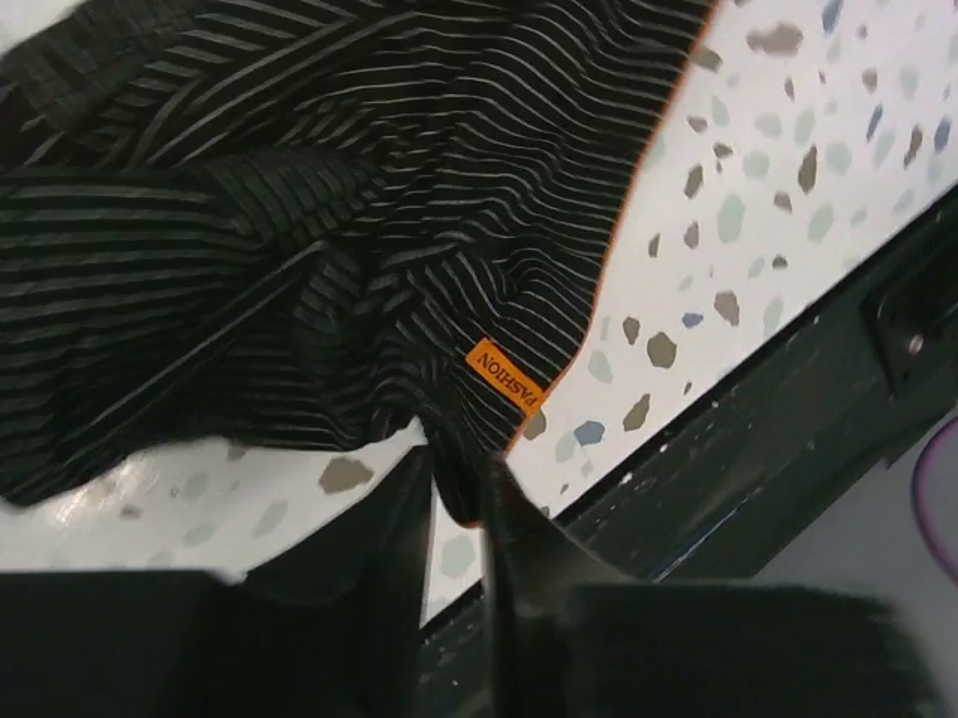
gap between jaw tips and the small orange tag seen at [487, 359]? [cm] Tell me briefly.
About 5.1 centimeters from the small orange tag seen at [487, 359].
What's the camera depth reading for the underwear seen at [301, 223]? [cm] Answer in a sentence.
It's 17.4 centimeters away.
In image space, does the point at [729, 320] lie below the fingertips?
No.
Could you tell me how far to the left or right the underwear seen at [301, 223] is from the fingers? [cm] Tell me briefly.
Approximately 4.7 centimeters to the left.
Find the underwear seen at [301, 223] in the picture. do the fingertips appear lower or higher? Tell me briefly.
In the picture, the fingertips appear lower than the underwear seen at [301, 223].
